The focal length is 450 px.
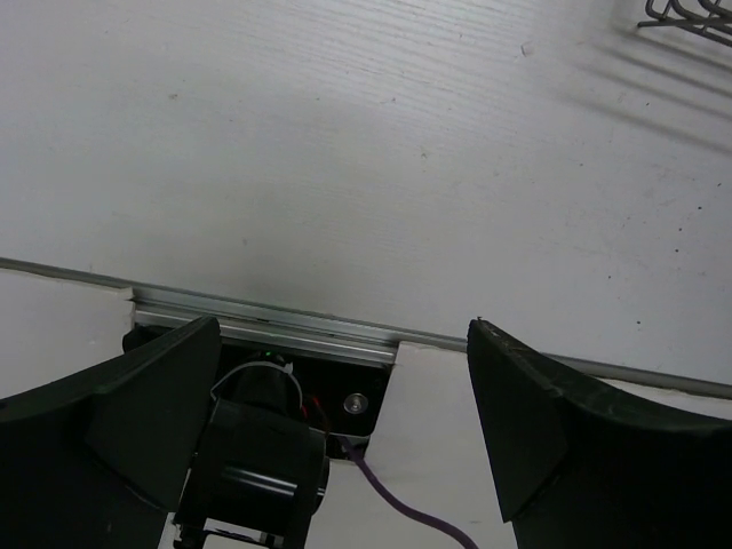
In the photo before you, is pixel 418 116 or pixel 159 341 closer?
pixel 159 341

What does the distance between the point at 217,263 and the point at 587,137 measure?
282 mm

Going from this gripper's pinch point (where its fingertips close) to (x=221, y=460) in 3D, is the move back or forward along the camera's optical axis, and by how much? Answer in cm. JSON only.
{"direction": "forward", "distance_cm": 7.9}

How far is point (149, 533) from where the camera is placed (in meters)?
0.102

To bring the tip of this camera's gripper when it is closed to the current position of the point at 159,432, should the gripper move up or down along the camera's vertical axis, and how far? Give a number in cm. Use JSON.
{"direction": "down", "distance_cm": 2.0}

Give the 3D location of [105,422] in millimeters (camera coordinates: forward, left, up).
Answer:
(84, 48, -27)

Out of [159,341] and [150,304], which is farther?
[150,304]

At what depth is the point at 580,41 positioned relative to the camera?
0.295m

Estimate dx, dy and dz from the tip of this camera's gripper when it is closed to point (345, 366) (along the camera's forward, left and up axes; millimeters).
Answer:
(216, 4, -54)

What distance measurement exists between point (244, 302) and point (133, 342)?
8.7 centimetres

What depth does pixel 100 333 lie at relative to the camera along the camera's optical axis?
0.338 m

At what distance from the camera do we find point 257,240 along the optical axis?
32.8 centimetres

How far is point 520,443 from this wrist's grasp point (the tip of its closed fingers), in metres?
0.068

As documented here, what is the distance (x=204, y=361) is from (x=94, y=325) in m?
0.251

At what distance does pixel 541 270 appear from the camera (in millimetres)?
353

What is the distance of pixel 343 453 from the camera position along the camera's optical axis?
0.402 metres

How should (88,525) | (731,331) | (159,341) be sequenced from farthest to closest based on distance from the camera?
(731,331) → (159,341) → (88,525)

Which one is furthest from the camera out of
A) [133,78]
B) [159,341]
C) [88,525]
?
[133,78]

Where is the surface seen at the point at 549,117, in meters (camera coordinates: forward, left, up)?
(0.311, -0.134, 0.113)

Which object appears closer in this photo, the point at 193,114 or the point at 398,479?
the point at 193,114

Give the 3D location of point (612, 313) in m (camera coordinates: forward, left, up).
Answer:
(0.372, -0.213, -0.029)

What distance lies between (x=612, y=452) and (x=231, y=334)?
1.046ft

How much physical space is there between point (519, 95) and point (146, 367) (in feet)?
0.973

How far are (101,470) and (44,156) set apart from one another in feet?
0.962

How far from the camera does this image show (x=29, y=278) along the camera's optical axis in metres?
0.320

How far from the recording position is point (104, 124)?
0.293m

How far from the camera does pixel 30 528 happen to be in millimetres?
69
